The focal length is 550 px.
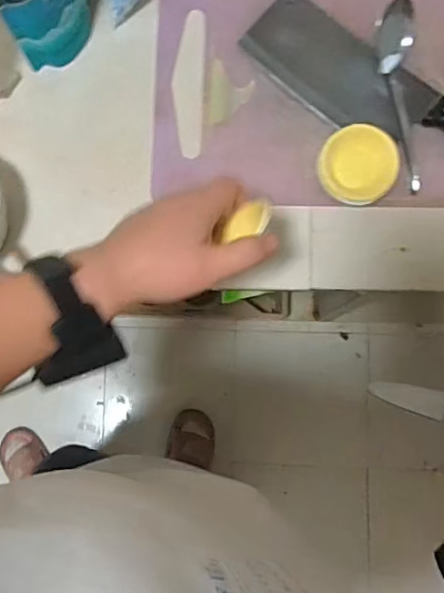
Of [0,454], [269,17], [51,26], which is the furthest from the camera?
[0,454]

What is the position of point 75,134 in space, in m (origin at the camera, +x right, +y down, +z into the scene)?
(-0.149, -0.162, 0.555)

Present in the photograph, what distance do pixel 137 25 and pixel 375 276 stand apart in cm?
34.5

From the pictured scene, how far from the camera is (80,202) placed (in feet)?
1.751

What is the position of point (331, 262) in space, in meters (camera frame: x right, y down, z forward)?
(0.101, -0.030, 0.545)

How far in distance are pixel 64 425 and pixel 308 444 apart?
1.892 feet

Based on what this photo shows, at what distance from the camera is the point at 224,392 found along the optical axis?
4.262ft

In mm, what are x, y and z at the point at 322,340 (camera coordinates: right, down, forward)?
(225, 106, 1302)

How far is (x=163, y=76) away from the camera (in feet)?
1.845

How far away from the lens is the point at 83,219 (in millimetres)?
529

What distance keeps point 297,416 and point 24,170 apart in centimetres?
93.2

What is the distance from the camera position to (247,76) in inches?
21.97

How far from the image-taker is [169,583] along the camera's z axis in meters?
0.211

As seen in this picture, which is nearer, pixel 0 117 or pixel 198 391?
pixel 0 117

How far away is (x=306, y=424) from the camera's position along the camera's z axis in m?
1.293

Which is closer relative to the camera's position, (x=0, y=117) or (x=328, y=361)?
(x=0, y=117)

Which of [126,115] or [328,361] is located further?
[328,361]

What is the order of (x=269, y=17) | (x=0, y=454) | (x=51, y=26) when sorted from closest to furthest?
1. (x=51, y=26)
2. (x=269, y=17)
3. (x=0, y=454)

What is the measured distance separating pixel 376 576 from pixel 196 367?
588mm

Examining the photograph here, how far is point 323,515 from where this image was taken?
4.138 feet

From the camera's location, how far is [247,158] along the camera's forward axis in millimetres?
550

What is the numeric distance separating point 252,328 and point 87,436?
0.465 m

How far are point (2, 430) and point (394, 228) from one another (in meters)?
1.062
